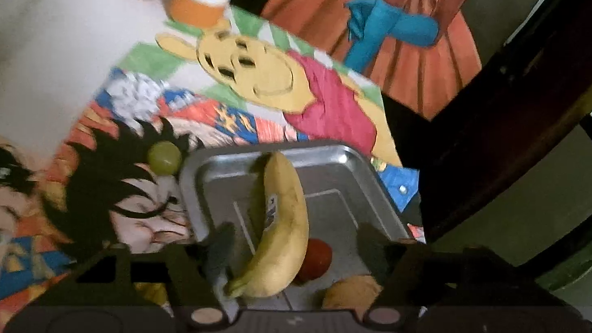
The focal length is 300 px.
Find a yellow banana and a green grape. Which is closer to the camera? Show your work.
Yellow banana: at (273, 267), depth: about 18.1 cm
Green grape: at (165, 156), depth: about 21.3 cm
Comparison: 18.1 < 21.3
Closer: yellow banana
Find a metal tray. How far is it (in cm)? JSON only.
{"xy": [350, 207], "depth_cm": 29.2}
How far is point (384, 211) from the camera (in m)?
0.300
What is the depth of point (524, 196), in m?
0.618
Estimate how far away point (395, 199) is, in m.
0.336
